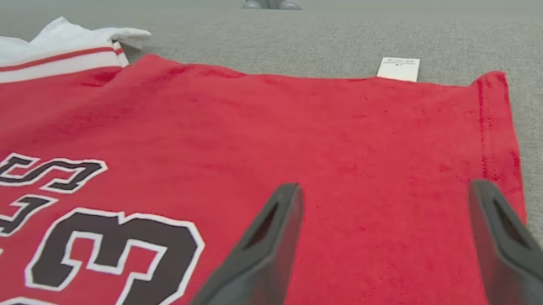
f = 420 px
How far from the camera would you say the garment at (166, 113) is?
27.2 centimetres or so.
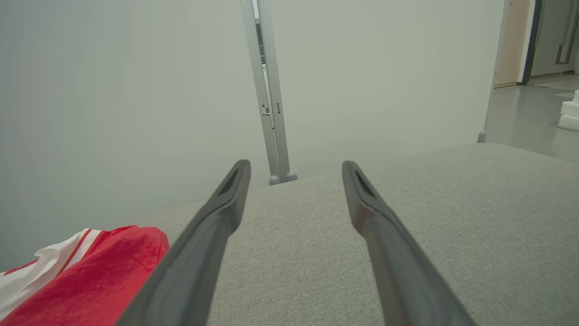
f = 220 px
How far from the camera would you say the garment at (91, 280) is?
22.4 centimetres or so.
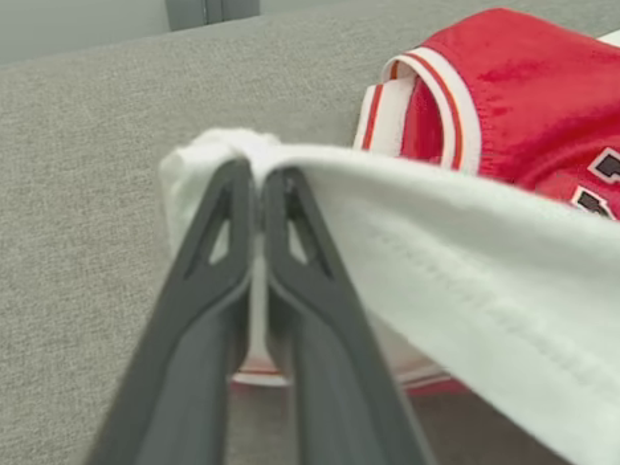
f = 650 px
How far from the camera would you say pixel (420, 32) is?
38.7 centimetres or so.
